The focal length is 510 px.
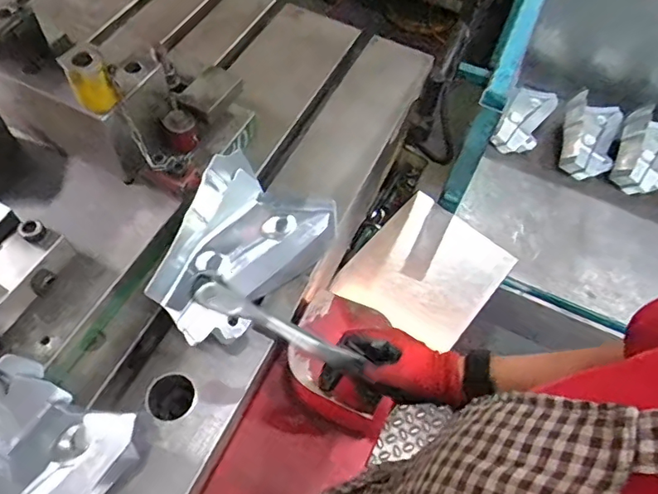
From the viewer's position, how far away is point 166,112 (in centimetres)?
65.4

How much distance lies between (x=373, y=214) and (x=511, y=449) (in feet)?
2.62

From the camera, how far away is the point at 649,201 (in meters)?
1.23

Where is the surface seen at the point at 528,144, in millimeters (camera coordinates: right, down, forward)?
(510, -262, 1308)

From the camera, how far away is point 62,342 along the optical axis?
0.54m

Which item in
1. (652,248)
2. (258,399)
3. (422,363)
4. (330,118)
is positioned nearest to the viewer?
(422,363)

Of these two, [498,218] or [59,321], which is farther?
[498,218]

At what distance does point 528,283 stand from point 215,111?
755 mm

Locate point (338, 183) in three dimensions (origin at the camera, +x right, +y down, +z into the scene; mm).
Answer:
(16, -107, 864)

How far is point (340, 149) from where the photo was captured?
86.7 centimetres

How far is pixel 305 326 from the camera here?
1.927 ft

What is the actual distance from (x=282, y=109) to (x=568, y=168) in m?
0.80

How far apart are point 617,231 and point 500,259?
0.47 metres

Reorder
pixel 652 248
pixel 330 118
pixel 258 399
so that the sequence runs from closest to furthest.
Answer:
pixel 258 399 < pixel 330 118 < pixel 652 248

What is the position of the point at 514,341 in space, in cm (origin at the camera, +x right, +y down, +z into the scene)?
(44.1, 22.4, 121.6)

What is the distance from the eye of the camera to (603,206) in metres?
1.23

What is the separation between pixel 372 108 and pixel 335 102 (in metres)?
0.07

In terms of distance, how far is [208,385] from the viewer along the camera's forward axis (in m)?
0.57

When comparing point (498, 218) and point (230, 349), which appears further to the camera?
point (498, 218)

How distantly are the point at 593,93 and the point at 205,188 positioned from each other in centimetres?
123.9

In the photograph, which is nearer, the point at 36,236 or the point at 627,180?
the point at 36,236

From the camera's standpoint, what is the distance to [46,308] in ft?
1.81

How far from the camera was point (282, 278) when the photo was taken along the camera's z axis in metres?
0.61
